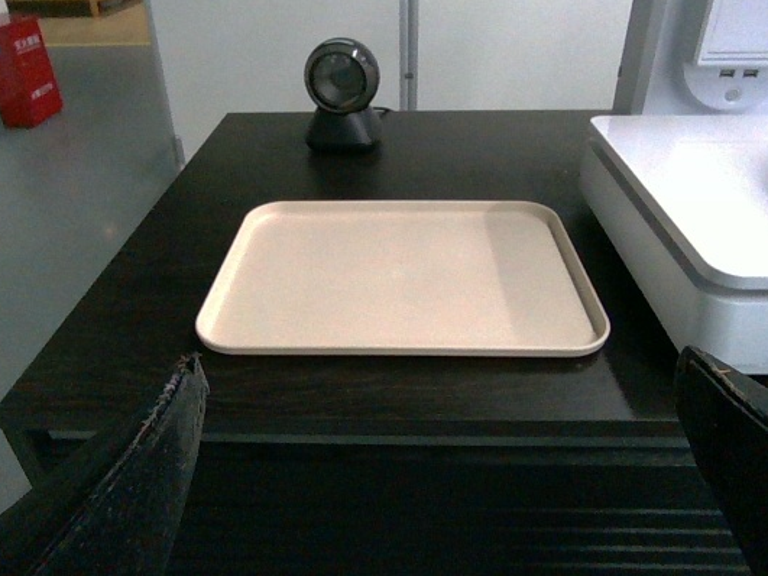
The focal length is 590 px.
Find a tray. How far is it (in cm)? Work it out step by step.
Location: (318, 278)
Opposite edges: (218, 276), (588, 279)
Span in pixels = sqrt((588 - 218)**2 + (279 - 276)**2) = 370 px
True span ~ 30.4 cm
Distance = focal length * true span / span in pixels = 590 * 30.4 / 370 = 48.5 cm
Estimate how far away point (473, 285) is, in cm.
48.4
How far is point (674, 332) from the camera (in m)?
0.389
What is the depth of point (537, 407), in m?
0.375
